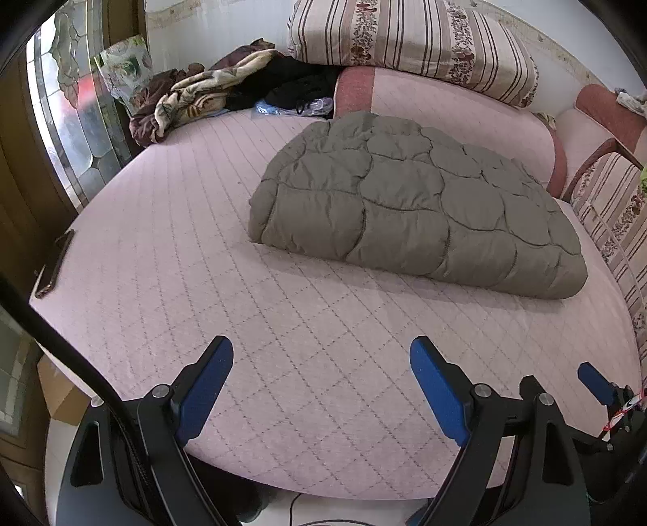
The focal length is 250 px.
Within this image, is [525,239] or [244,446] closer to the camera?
[244,446]

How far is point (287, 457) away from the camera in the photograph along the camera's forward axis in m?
0.17

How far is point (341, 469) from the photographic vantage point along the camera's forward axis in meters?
0.16

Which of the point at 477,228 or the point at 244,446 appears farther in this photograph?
the point at 477,228

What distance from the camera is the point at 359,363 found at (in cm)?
23.0

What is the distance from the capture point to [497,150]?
53.1 centimetres

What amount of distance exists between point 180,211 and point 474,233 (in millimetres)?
434

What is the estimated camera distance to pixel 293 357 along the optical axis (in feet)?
0.76

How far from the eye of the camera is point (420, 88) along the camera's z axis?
1.689ft

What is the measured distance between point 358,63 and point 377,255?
65.4cm

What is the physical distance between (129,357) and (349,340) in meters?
0.25

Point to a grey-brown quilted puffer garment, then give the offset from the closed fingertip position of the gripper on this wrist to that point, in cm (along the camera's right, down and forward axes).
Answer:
(412, 202), offset (10.0, -11.0, 12.5)

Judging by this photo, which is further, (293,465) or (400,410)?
(400,410)

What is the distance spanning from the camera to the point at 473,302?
0.28m

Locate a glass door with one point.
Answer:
(68, 121)

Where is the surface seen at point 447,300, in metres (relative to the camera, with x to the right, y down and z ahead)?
(0.157, 0.038, 0.282)

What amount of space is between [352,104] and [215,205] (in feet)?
1.57

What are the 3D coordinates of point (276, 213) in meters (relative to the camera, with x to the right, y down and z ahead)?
(-0.050, -0.062, 0.265)

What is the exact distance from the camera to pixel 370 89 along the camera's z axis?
0.54 meters

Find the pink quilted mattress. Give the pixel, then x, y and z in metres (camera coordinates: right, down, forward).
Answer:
[201, 251], at (-0.163, -0.025, 0.308)
